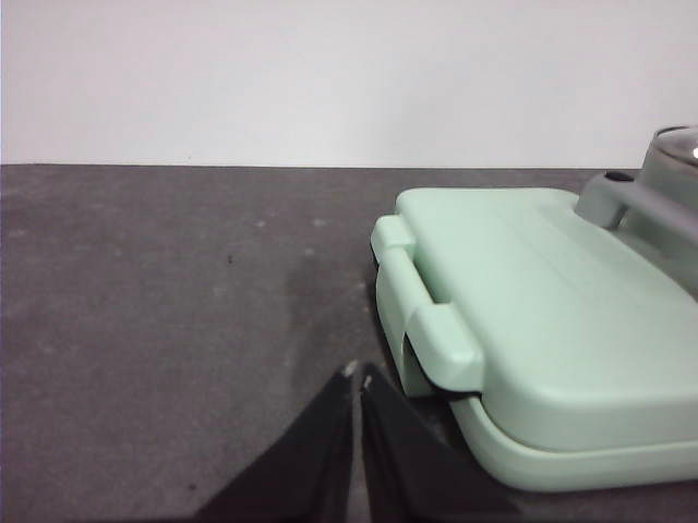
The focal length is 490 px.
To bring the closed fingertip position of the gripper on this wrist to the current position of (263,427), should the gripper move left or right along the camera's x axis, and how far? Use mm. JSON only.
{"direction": "left", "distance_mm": 57}

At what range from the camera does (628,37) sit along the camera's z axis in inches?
27.64

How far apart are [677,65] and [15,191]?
91.0 cm

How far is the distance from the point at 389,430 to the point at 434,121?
68.7cm

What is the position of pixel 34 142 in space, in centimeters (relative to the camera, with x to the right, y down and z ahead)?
(-42.2, -15.7, 65.0)

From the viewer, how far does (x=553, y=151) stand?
776 mm

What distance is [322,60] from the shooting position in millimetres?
658

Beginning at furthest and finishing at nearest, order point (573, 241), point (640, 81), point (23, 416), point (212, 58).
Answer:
point (640, 81) → point (212, 58) → point (573, 241) → point (23, 416)

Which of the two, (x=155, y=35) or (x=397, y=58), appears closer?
(x=155, y=35)

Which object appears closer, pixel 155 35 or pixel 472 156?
pixel 155 35

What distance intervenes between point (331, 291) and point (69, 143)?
0.46 m

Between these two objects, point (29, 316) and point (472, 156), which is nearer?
point (29, 316)

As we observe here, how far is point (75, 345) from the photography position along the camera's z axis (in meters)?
0.35

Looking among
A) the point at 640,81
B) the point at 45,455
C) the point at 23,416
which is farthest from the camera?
the point at 640,81

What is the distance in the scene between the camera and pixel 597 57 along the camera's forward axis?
0.71 m

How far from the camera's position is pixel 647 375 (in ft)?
0.74

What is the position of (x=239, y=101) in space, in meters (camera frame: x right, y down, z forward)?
(-0.158, -0.215, 0.666)

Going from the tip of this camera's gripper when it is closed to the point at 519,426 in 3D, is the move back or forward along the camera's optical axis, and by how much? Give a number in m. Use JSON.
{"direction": "forward", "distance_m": 0.099}

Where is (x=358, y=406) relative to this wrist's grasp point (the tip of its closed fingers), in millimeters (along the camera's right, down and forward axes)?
(0, 62, 191)

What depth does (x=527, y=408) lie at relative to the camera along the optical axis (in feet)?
0.71

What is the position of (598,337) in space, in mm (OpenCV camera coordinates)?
(119, 37, 245)

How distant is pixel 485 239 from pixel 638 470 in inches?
6.31

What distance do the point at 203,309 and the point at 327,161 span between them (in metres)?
0.39

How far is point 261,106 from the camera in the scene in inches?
26.52

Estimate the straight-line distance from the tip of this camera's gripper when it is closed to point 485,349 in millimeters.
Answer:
134

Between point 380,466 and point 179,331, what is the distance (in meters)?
0.31

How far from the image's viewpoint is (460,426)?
266mm
